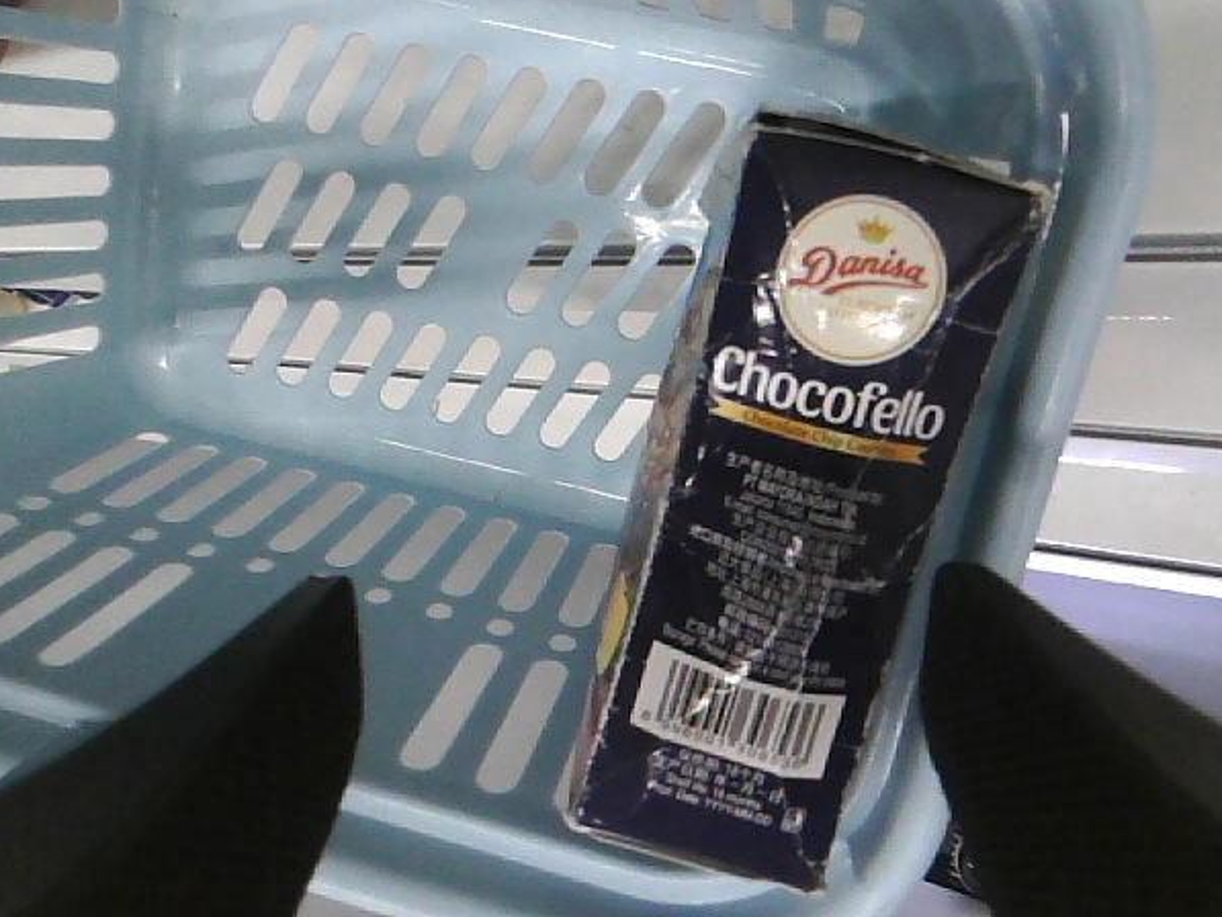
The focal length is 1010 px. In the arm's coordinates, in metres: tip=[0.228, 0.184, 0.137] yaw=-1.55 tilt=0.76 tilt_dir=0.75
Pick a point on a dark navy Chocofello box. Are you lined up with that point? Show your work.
Dark navy Chocofello box: at (821, 529)
Going straight down, the gripper lands at: (732, 636)
Offset right in the image: about 0.014 m
Offset up in the image: about 0.015 m
Image right, in the arm's axes = (cos(yaw), sin(yaw)) = (cos(-1.55), sin(-1.55)) = (0.021, -1.000)
Image up, in the arm's axes = (-sin(yaw), cos(yaw)) = (1.000, 0.021)
Move = offset right * image right + offset up * image up = 0.014 * (0.021, -1.000) + 0.015 * (1.000, 0.021) = (0.015, -0.014) m
New position = tip + move = (0.228, 0.184) + (0.015, -0.014) = (0.243, 0.170) m
Length of the move = sqrt(0.015^2 + (-0.014)^2) = 0.021 m
Lined up (within 0.02 m)? 0.021 >= 0.02, so no
